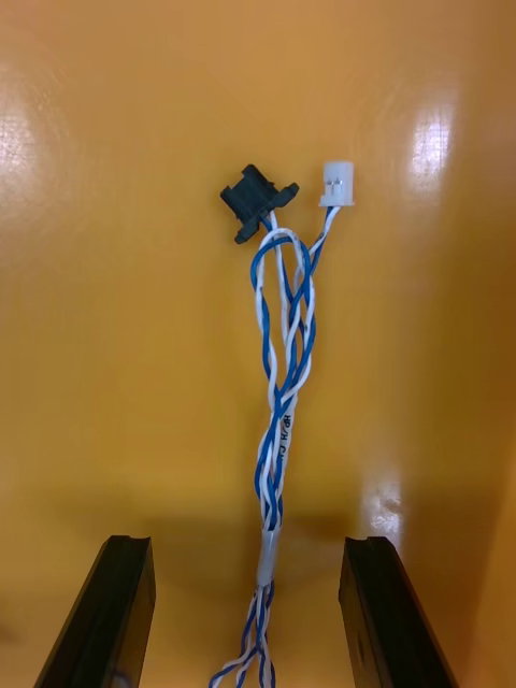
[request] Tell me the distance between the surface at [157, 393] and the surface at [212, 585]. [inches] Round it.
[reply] 2 inches
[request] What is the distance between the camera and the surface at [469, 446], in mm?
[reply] 104 millimeters
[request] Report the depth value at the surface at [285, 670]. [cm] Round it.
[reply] 12 centimeters
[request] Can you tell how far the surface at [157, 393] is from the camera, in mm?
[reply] 97 millimeters
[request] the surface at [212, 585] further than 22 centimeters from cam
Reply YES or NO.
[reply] NO
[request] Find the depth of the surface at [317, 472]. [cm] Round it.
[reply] 10 centimeters
